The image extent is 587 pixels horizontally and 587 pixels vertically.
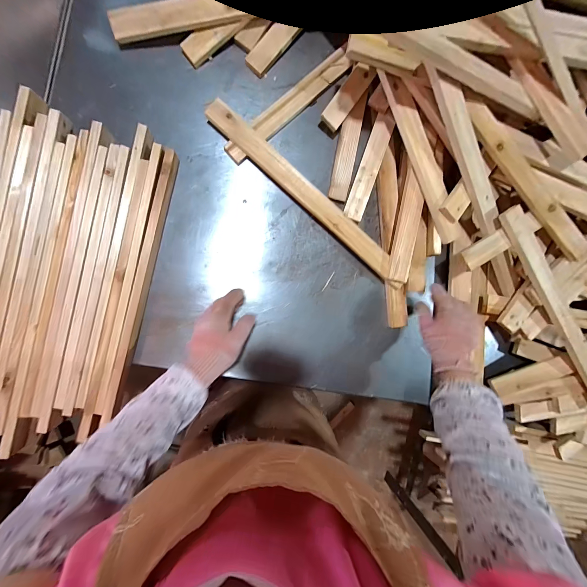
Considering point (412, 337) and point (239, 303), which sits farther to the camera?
point (412, 337)

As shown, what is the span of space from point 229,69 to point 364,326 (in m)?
0.563

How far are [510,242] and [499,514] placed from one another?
0.450 meters

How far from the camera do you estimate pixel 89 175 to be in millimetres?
443

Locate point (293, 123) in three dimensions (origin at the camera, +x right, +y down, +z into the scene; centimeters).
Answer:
(0.0, -33.4, 52.3)

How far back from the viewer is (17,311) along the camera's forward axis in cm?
44.0

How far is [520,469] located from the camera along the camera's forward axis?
0.315 metres

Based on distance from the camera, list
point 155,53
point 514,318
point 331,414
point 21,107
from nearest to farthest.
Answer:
point 21,107, point 155,53, point 514,318, point 331,414

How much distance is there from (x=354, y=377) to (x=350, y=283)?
0.200m

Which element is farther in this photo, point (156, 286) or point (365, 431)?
point (365, 431)

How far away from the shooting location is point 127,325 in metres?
0.467

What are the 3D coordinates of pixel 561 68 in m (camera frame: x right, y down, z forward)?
(0.425, -0.357, 0.420)

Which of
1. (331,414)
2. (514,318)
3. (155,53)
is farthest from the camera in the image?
(331,414)

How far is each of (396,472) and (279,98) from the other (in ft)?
5.050

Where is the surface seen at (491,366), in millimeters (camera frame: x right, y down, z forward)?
(441, 162, 591)

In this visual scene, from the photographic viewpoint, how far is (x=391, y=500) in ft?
4.183

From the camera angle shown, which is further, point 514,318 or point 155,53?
point 514,318

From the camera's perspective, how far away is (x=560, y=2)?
507 millimetres

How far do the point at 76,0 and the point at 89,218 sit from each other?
36.5 centimetres

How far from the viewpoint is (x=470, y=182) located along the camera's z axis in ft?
1.585

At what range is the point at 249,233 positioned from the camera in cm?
53.3

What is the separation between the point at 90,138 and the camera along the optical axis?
0.436m

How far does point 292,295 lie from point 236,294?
131mm
